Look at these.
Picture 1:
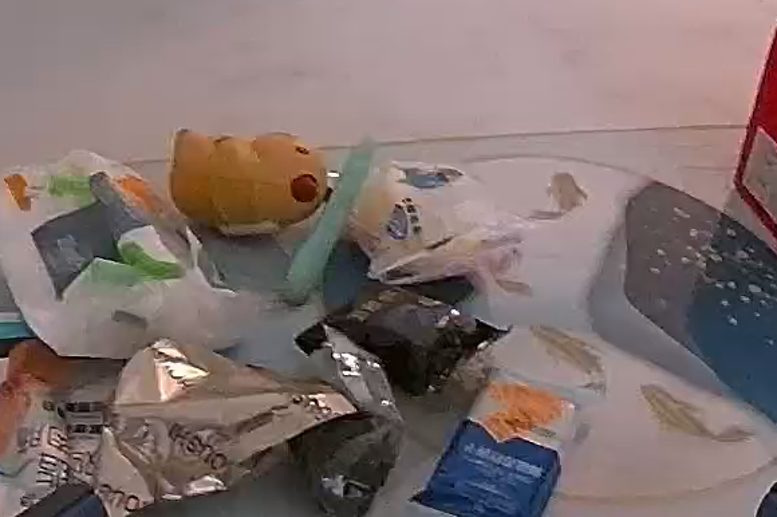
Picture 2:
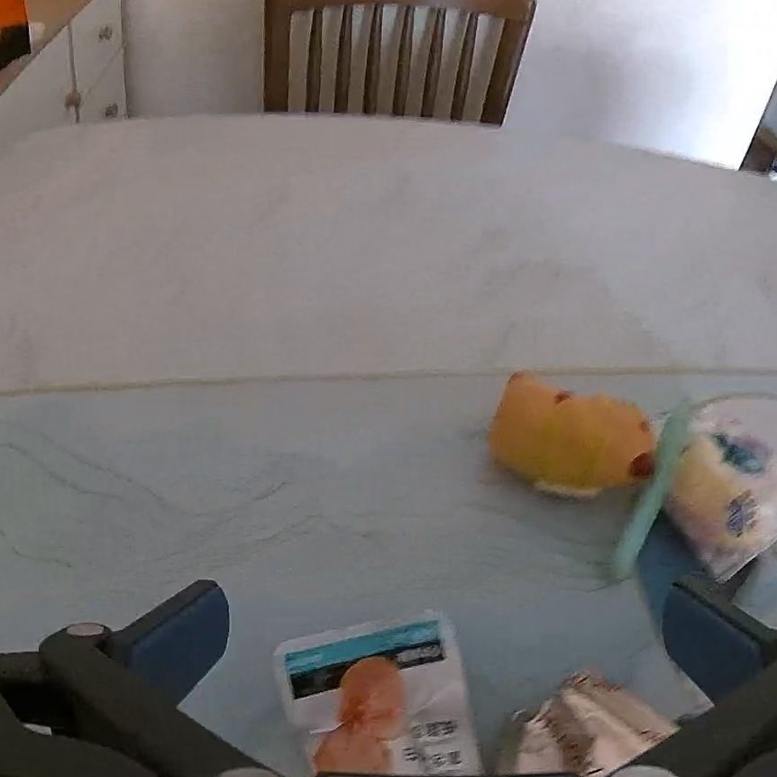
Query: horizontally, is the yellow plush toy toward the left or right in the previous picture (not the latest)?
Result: left
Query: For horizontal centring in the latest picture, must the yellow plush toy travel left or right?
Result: left
